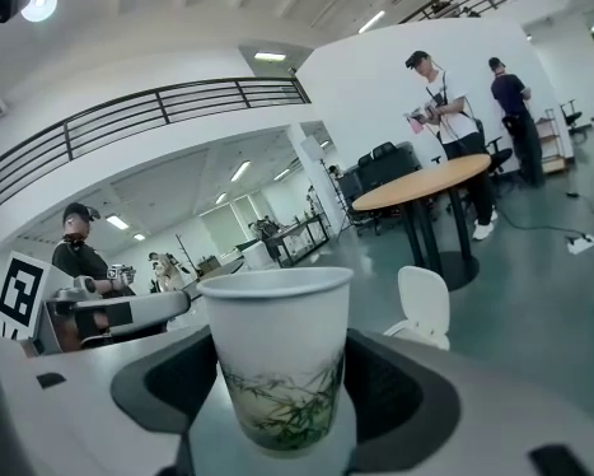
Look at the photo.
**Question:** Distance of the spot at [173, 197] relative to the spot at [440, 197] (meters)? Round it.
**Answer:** Best guess: 5.74 m.

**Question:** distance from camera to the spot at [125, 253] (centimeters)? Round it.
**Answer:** Around 496 cm.

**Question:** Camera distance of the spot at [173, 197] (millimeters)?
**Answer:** The spot at [173, 197] sits about 4319 mm away.

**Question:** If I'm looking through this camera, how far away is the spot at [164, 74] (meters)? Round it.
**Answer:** Depth: 2.28 m.

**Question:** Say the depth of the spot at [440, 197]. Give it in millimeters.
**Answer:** Estimated at 2772 mm.

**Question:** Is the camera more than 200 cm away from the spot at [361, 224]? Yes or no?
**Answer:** Yes

